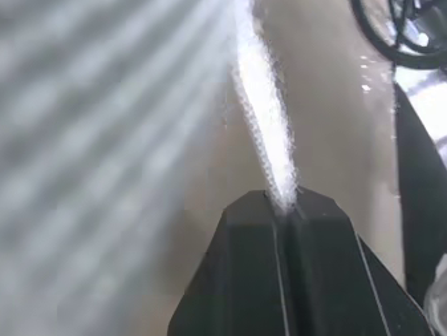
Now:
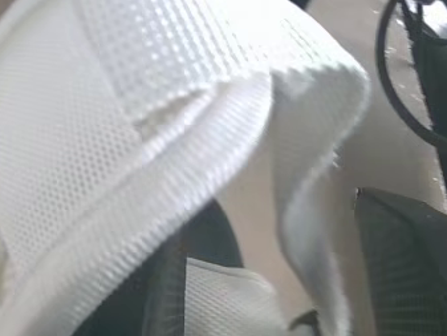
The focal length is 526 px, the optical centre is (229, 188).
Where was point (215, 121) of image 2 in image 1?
moved
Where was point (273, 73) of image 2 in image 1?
moved
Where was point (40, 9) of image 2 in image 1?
out of view
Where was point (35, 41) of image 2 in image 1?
out of view
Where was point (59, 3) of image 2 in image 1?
out of view
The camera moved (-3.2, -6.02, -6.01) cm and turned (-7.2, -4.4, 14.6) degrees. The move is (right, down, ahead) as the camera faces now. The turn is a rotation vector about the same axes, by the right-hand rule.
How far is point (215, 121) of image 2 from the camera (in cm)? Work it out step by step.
Match in image 1: it moved, so can't triangulate
Estimated depth ≈ 5.8 cm
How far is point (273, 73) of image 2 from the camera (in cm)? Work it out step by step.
Match in image 1: it moved, so can't triangulate
Estimated depth ≈ 6.3 cm
